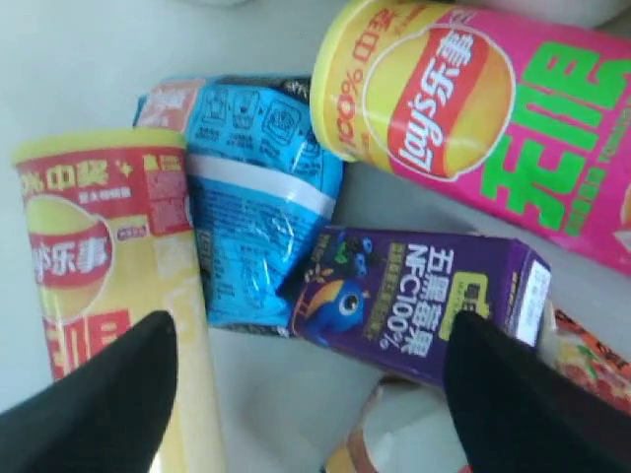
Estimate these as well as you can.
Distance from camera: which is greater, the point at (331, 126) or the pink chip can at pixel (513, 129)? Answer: the point at (331, 126)
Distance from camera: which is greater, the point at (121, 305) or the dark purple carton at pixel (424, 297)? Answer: the point at (121, 305)
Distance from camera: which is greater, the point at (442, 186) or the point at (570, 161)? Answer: the point at (442, 186)
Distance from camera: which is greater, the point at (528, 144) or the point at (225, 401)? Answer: the point at (225, 401)
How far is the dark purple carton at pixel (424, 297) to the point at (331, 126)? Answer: 7.0 cm
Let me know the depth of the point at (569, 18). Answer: 17.5 cm
